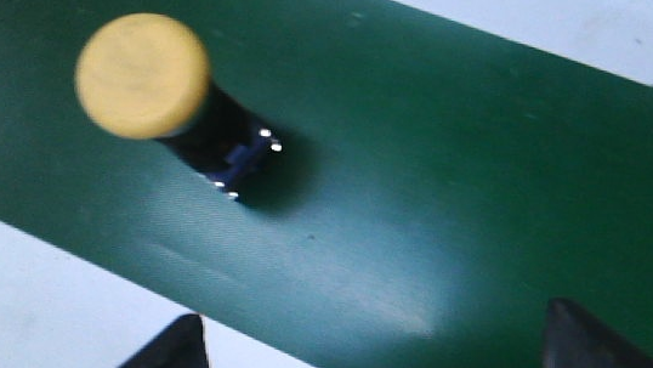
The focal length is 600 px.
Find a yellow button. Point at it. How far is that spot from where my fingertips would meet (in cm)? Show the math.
Where the fingertips would meet: pixel (385, 354), depth ≈ 11.7 cm
Yellow button: pixel (143, 67), depth ≈ 16.2 cm
Forward = object depth - fingertip depth = 16.2 - 11.7 = 4.5 cm
Right of the fingertips ≈ -6.4 cm
Down from the fingertips ≈ -6.5 cm
Straight-line distance = √(forward² + right² + down²) = √(4.5² + (-6.4)² + (-6.5)²) = 10.2 cm
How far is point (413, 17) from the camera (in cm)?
24.7
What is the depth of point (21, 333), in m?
0.303
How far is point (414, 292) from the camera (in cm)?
22.2
